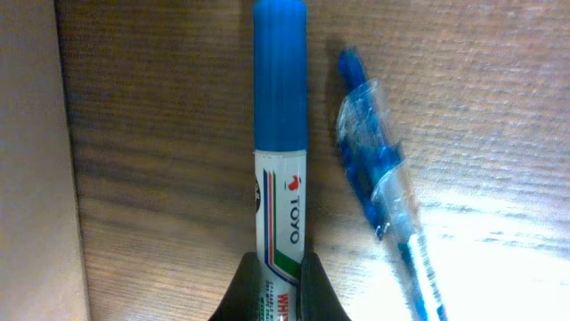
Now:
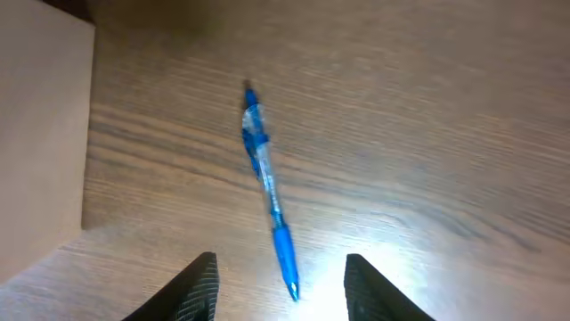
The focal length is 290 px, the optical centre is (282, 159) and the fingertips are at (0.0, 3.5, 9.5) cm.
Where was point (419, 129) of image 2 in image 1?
out of view
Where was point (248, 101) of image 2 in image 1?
[349, 74]
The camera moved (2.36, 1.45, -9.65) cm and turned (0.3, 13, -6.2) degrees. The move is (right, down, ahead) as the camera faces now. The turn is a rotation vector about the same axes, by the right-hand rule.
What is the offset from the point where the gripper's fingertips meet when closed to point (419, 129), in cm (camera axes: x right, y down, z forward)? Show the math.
Same point in image 1: out of view, so can't triangulate
Depth by eye ≈ 18.7 cm
Right of the camera = (x − centre x) × depth ÷ focal length = (419 − 282) × 18.7 ÷ 290 = 8.8 cm
Down from the camera = (y − centre y) × depth ÷ focal length = (129 − 159) × 18.7 ÷ 290 = -1.9 cm
From the fingertips = (right, down, depth) − fingertips = (8.8, -1.9, 18.7) − (0.0, 3.5, 9.5) = (8.8, -5.4, 9.2) cm
Would closing now pinch that exact spot? no
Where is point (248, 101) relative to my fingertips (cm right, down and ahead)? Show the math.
Same point in image 1: (349, 74)
Lens distortion: small
Without the rotation = (349, 74) rotated by (-0.3, -13, 6.2) degrees = (290, 82)
Disparity in x = 290 − 248 = 42 px
Pixels from centre = 290 − 282 = 8 px
Depth = (focal length × move right − pixels from centre × move ahead) ÷ disparity = (290 × 2.36 − 8 × (-9.65)) ÷ 42 = (684.4 − (-77.2)) ÷ 42 = 761.6 ÷ 42 = 18.1 cm
Right of the camera = (x − centre x) × depth ÷ focal length = (248 − 282) × 18.1 ÷ 290 = -2.1 cm
Down from the camera = (y − centre y) × depth ÷ focal length = (101 − 159) × 18.1 ÷ 290 = -3.6 cm
From the fingertips = (right, down, depth) − fingertips = (-2.1, -3.6, 18.1) − (0.0, 3.5, 9.5) = (-2.1, -7.1, 8.6) cm
Would closing now pinch that exact spot? no
